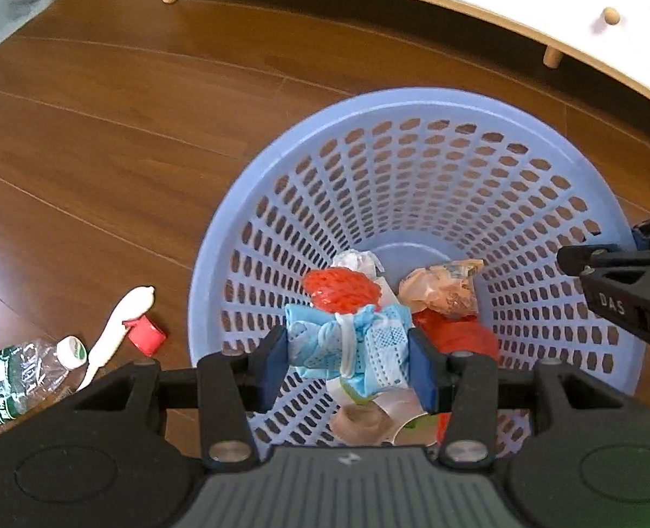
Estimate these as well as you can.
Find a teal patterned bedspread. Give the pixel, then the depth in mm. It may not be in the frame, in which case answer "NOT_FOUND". NOT_FOUND
How far is the spot at (294, 489) from where the picture was taken in mm? Reply in plain English. The spot at (294, 489) is at a depth of 56 millimetres.
how far away is the small red cap from the camera in this shot
Give it in mm. Reply in plain English. It may not be in the frame, in which case answer "NOT_FOUND". From where the picture was taken, the small red cap is about 372 millimetres away.
If you measured straight from the crumpled blue face mask at (349, 345) to the spot at (446, 292) with a ruler, what would you get in mm? Reply in plain English. It may not be in the frame, in which case answer "NOT_FOUND". The straight-line distance between the crumpled blue face mask at (349, 345) and the spot at (446, 292) is 266 millimetres.
At which pixel can you see a wooden floor, and how far away, in mm? It may not be in the frame, in which case answer "NOT_FOUND". (88, 153), 464 millimetres
